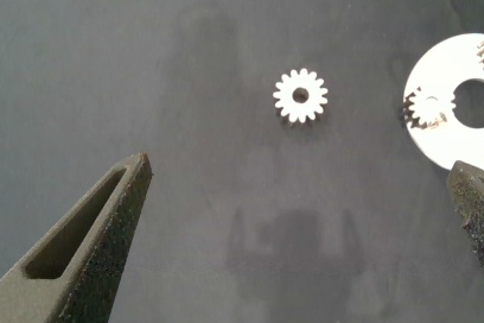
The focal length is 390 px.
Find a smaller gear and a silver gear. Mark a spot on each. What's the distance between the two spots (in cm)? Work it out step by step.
Smaller gear: at (430, 103), depth ≈ 35.9 cm
Silver gear: at (300, 93), depth ≈ 38.1 cm
Gap across the image ≈ 12.0 cm
Depth gap = 38.1 − 35.9 = 2.2 cm
Total distance = √(gap across the image² + depth gap²) = √(12.0² + 2.2²) = 12.2 cm
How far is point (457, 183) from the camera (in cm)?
12.3
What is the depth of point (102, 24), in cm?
39.5
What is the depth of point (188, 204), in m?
0.386
